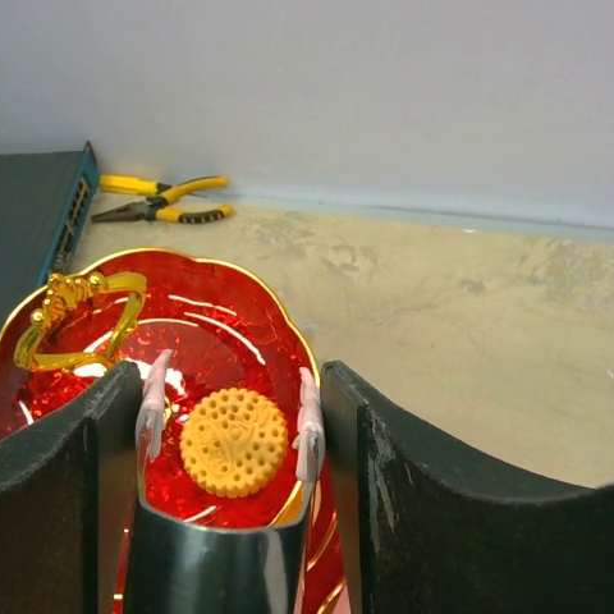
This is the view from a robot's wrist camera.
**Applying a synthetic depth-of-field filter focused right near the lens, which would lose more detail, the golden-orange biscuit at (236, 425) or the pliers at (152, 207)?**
The pliers

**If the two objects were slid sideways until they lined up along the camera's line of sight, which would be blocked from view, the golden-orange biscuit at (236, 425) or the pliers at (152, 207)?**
The pliers

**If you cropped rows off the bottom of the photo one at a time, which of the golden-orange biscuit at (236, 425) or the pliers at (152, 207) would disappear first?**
The golden-orange biscuit

